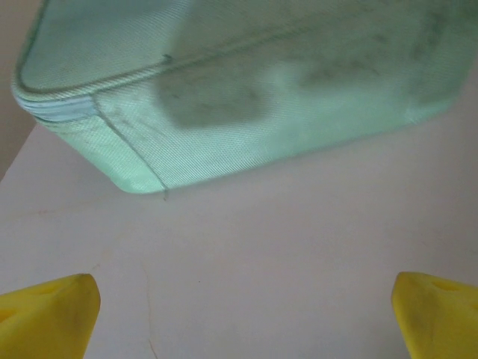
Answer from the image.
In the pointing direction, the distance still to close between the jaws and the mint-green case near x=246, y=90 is 0.072 metres.
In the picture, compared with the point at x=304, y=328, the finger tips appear higher.
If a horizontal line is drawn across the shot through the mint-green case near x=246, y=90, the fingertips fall below it.
